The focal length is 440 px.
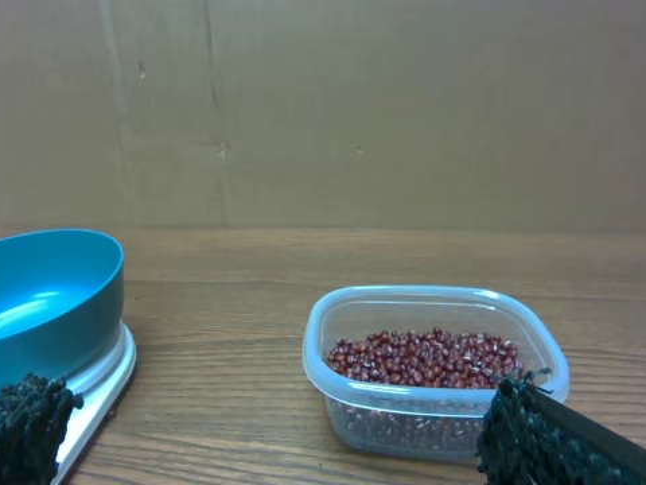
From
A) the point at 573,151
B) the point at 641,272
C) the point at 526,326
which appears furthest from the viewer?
the point at 573,151

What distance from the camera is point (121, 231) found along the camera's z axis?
2.096ft

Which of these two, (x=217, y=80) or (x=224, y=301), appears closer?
(x=224, y=301)

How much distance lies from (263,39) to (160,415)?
1.464 ft

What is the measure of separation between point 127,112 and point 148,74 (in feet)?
0.205

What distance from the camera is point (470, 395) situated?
0.821 feet

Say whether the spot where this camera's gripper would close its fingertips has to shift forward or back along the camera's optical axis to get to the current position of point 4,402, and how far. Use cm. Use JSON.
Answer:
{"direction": "back", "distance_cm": 2.5}

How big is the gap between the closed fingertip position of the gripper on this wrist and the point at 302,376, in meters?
0.280

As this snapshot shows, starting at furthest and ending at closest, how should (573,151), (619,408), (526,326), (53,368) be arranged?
(573,151), (619,408), (526,326), (53,368)

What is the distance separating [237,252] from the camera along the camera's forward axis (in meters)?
0.569

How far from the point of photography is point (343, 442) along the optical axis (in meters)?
0.306

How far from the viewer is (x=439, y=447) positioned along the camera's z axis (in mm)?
278

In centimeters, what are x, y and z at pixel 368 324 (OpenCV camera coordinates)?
(3.5, 6.5, 35.3)

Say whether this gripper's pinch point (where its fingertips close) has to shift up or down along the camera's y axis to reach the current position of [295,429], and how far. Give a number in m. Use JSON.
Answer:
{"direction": "down", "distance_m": 0.100}

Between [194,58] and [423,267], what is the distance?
39.2 centimetres

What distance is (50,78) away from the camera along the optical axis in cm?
57.0

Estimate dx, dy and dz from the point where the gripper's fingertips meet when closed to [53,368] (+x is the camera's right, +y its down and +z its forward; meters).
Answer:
(-0.168, 0.048, 0.175)

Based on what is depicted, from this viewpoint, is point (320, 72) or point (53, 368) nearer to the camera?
point (53, 368)

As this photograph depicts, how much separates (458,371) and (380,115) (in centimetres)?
37.1

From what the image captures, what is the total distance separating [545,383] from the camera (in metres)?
0.262

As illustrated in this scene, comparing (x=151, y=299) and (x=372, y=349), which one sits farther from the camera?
(x=151, y=299)

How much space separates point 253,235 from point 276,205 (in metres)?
0.054

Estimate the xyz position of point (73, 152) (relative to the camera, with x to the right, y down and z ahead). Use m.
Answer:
(-0.369, -0.133, 0.611)

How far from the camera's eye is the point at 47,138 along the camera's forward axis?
0.603 meters

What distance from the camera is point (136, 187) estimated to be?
2.062 ft

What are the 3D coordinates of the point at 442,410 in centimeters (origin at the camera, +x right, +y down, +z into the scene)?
(6.5, 9.3, 24.8)

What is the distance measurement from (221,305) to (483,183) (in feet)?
1.245
